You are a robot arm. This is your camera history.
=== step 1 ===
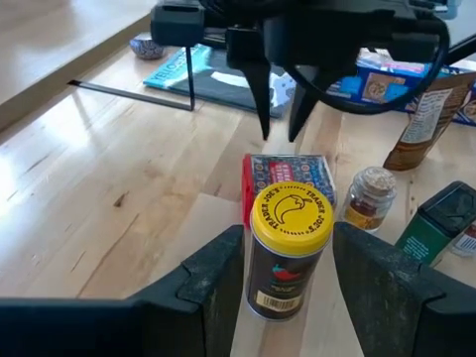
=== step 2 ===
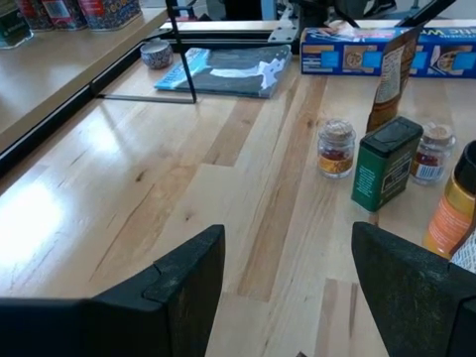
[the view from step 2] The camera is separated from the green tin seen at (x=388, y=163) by 28 cm.
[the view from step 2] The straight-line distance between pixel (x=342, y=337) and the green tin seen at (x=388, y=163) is 15 cm.
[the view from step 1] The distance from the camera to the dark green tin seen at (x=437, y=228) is 22 cm.
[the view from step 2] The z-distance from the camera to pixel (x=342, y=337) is 24 cm.
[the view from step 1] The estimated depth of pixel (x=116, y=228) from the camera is 31 cm.
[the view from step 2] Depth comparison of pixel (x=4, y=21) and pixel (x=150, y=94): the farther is pixel (x=150, y=94).
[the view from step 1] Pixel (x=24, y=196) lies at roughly 33 cm from the camera.
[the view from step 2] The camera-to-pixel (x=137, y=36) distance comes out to 39 cm.
